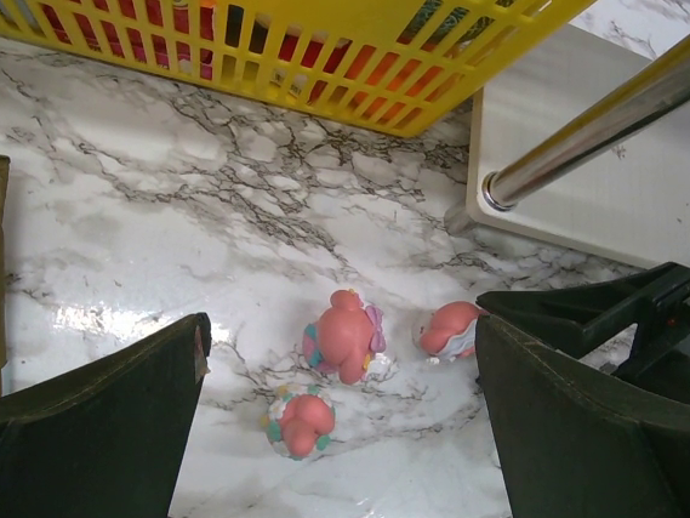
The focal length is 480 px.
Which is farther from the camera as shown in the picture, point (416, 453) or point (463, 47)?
point (416, 453)

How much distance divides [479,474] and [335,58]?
31.2cm

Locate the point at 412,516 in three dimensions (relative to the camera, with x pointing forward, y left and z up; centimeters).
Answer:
(32.8, -4.8, -18.1)

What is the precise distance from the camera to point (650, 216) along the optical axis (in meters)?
0.376

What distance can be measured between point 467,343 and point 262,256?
155 millimetres

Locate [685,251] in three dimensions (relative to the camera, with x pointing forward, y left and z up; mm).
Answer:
(378, -281, 6)

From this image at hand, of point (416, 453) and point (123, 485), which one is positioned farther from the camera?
point (416, 453)

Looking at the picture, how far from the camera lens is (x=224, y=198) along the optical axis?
34.7 centimetres

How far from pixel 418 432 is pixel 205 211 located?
222 mm

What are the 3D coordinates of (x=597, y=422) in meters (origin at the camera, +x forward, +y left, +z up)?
(0.073, -0.040, -0.026)

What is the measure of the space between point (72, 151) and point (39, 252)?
0.073 meters

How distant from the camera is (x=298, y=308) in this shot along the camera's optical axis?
1.122ft

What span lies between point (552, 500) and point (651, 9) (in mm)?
670

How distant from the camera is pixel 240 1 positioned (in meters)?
0.257

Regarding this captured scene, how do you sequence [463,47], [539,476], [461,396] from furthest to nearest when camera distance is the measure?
[461,396]
[463,47]
[539,476]

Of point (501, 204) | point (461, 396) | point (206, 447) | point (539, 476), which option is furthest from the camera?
point (461, 396)

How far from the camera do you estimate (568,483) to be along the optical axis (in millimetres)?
83

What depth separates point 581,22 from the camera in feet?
1.666

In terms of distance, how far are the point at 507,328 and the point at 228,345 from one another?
234mm

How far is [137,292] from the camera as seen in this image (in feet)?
1.031

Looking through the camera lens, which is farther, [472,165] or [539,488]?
[472,165]

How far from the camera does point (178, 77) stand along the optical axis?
343 mm

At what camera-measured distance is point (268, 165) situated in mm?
363
